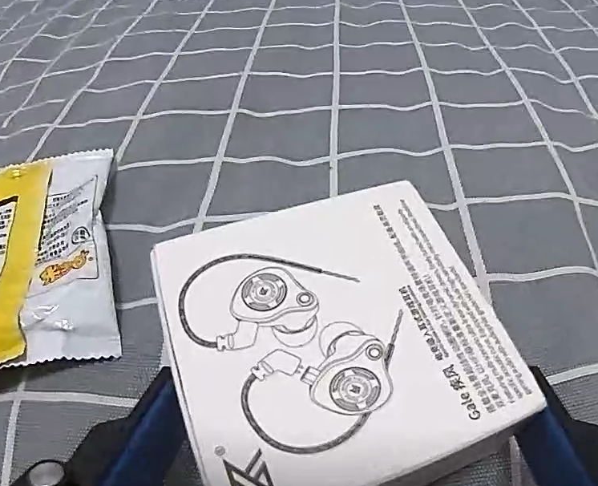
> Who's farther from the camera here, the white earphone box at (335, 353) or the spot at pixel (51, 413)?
spot at pixel (51, 413)
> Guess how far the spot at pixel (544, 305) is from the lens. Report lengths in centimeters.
14.9
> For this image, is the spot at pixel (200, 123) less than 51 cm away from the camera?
Yes.
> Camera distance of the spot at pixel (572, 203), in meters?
0.180
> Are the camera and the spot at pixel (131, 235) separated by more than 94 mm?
Yes.
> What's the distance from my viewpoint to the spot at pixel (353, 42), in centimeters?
28.9
